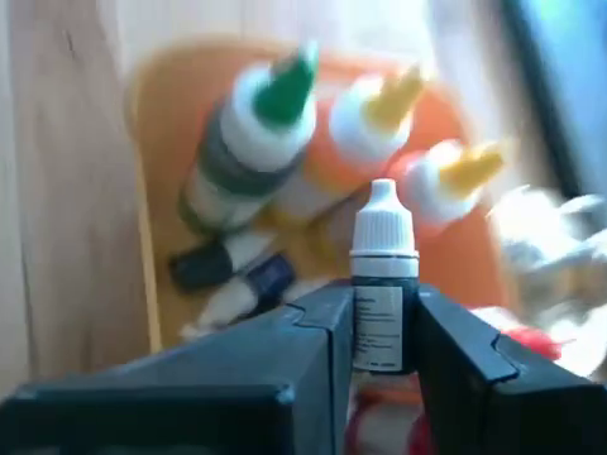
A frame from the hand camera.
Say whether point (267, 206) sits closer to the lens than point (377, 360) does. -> nope
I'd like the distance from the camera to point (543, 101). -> 0.354 metres
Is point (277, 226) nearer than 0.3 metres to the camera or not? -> yep
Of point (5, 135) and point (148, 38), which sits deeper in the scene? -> point (148, 38)
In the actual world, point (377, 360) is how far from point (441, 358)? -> 0.019 metres
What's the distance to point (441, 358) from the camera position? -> 0.075 metres
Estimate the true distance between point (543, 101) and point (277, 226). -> 0.292 metres
